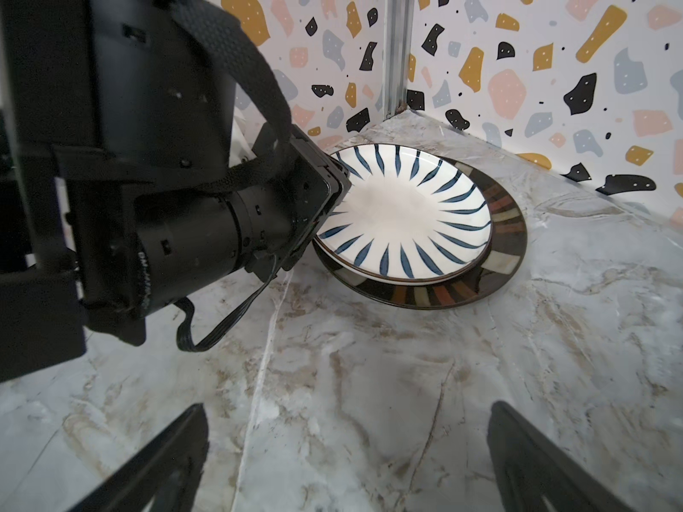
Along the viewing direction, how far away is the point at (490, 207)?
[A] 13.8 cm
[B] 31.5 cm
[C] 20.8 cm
[B] 31.5 cm
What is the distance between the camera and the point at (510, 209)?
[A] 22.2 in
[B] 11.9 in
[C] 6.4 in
[B] 11.9 in
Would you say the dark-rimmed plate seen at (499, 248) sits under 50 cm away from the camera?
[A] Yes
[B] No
[A] Yes
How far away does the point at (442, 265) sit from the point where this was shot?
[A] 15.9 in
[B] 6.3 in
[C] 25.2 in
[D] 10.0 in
[D] 10.0 in
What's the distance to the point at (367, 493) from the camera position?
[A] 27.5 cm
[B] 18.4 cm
[B] 18.4 cm
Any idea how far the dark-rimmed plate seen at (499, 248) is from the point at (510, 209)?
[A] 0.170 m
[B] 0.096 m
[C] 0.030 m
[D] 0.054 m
[D] 0.054 m
